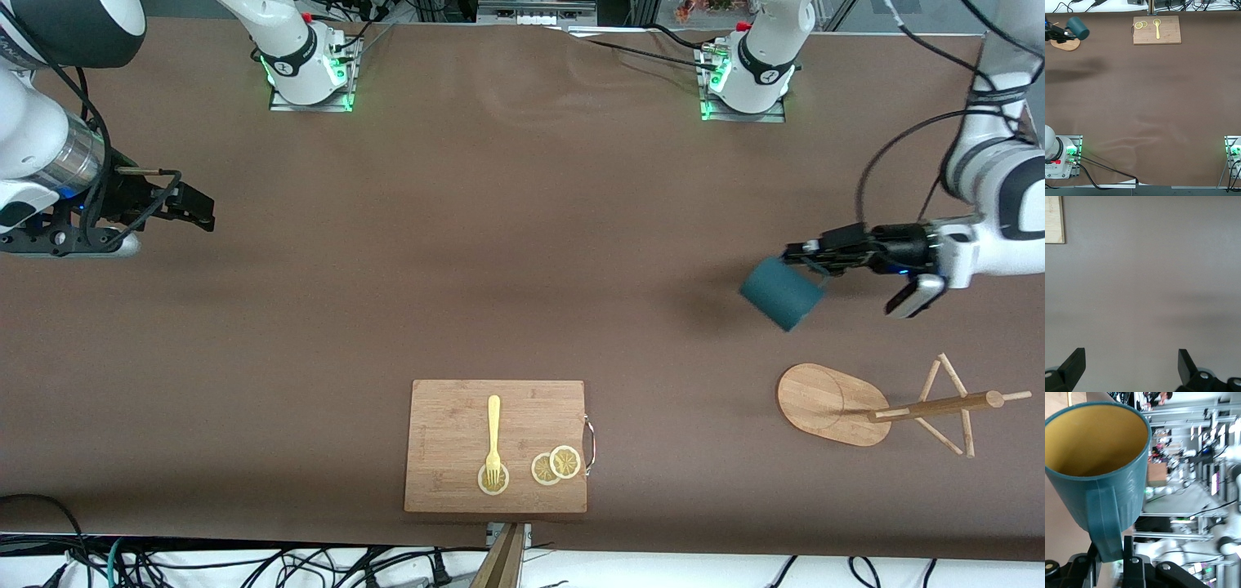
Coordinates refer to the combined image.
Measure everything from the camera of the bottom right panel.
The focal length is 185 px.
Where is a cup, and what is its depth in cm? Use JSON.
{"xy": [1095, 465], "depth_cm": 18.4}
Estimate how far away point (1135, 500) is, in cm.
13.4
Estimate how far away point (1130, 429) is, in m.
0.15
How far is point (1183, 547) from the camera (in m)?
1.09
